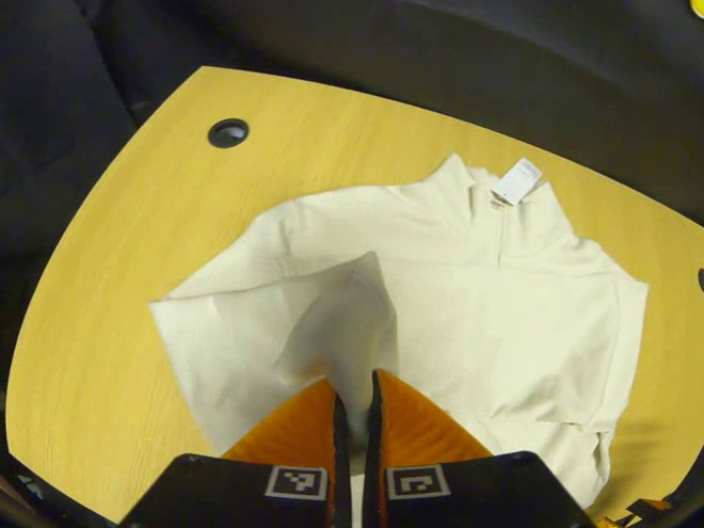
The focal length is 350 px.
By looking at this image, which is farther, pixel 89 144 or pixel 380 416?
pixel 89 144

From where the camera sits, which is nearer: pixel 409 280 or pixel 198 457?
pixel 198 457

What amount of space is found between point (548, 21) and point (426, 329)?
0.368 meters

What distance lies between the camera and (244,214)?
1.160ft

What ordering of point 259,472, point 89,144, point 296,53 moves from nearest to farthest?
point 259,472, point 296,53, point 89,144

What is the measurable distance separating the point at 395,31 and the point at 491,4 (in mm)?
112

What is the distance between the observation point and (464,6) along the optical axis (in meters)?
0.229

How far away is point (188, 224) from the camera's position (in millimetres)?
345

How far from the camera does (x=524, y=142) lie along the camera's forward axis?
0.401 metres

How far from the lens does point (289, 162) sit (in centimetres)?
38.4

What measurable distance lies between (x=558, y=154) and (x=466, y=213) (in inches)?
7.86

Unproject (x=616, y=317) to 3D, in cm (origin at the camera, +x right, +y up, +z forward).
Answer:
(30.8, -8.0, 31.0)

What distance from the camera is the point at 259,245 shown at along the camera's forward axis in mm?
326

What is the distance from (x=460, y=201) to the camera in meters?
0.360

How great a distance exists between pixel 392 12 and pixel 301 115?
0.202 meters

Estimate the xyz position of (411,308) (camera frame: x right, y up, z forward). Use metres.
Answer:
(0.054, -0.048, 0.310)

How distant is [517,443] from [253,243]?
1.144 feet

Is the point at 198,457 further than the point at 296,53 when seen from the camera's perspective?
No

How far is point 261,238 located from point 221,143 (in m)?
0.177

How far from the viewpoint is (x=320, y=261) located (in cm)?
32.5

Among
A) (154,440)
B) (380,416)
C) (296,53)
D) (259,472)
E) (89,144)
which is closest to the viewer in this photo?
(259,472)

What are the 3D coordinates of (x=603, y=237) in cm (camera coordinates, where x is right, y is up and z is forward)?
(33.4, 3.3, 36.4)

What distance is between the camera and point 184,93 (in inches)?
16.99
